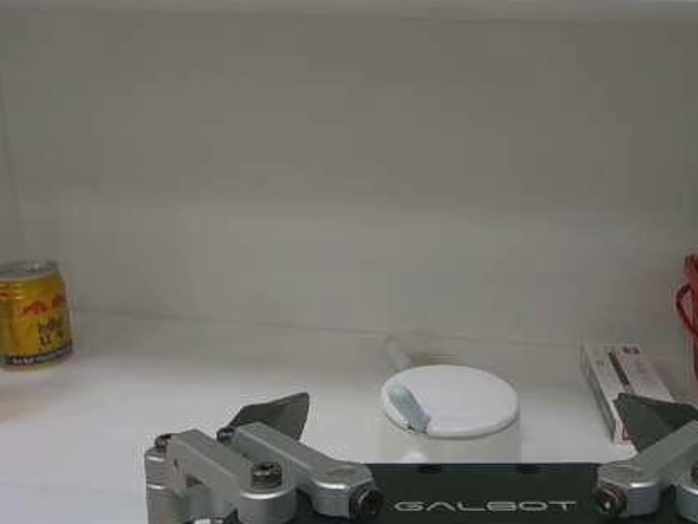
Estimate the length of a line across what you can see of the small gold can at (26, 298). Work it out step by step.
Real size ≈ 10.1 cm
Opposite edges: (21, 260), (36, 367)
Size in pixels = √((36 − 21)² + (367 − 260)²) = 108 px
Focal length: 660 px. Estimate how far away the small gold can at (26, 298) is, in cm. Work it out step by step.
Distance from the camera = focal length × real size / size in pixels = 660 × 10.1 / 108 = 61.7 cm
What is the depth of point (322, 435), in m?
0.531
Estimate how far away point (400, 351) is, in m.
0.651
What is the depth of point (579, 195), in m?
0.661
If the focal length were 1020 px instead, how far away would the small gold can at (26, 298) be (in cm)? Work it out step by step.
Distance from the camera = focal length × real size / size in pixels = 1020 × 10.1 / 108 = 95.4 cm
